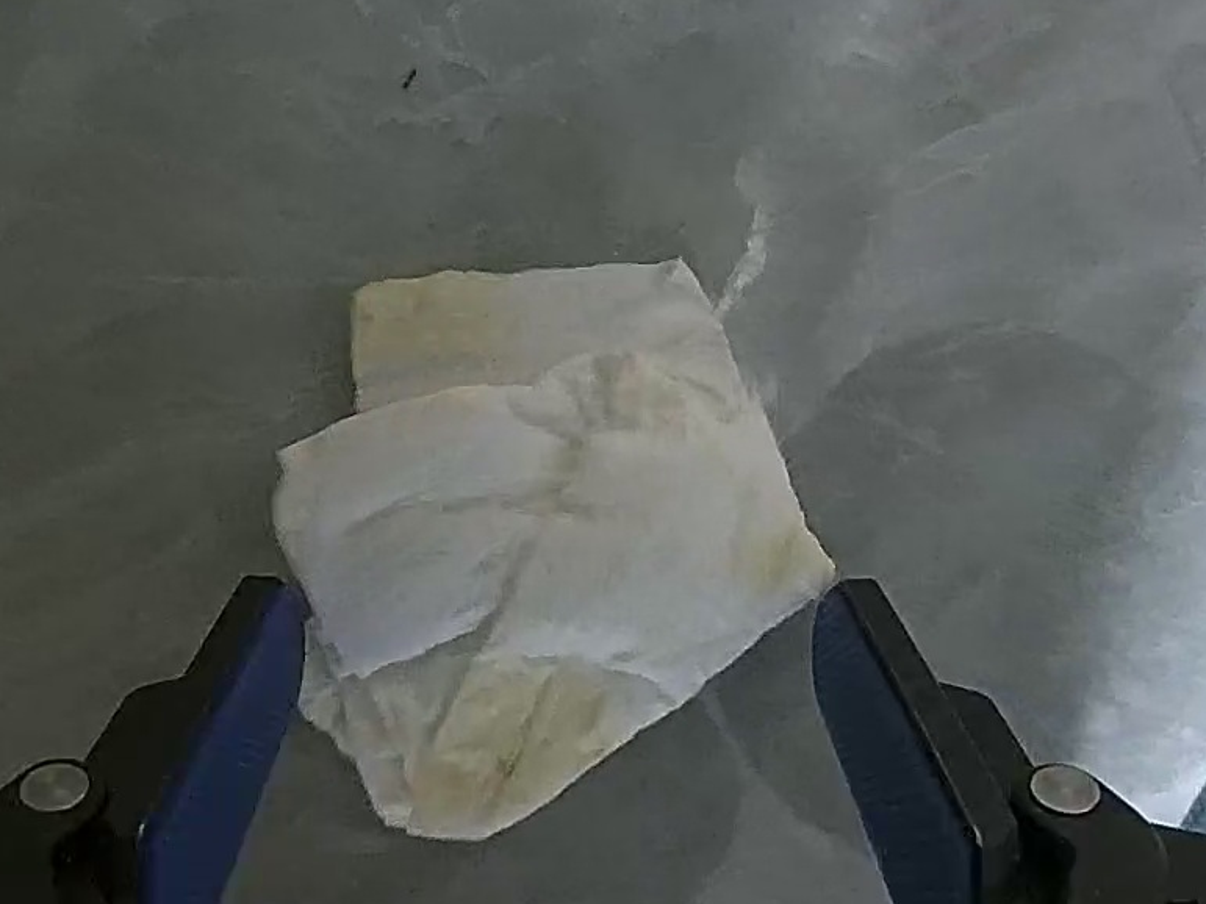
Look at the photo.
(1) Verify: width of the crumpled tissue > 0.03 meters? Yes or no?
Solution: Yes.
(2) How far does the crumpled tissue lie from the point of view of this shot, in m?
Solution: Around 0.111 meters.
